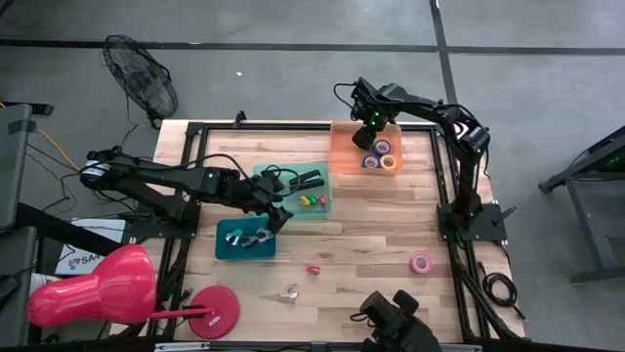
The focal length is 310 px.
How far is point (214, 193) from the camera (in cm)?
67.6
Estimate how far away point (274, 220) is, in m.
0.760
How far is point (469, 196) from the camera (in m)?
0.865
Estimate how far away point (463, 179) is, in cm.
83.6
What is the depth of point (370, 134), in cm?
102.2
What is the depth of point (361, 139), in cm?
100.2
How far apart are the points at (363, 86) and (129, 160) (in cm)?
64.3
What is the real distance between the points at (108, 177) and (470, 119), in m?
0.831
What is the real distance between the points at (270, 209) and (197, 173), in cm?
20.8
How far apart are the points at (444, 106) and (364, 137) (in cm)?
29.4
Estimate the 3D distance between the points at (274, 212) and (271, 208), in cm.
3.3
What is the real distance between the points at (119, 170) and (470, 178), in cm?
82.9
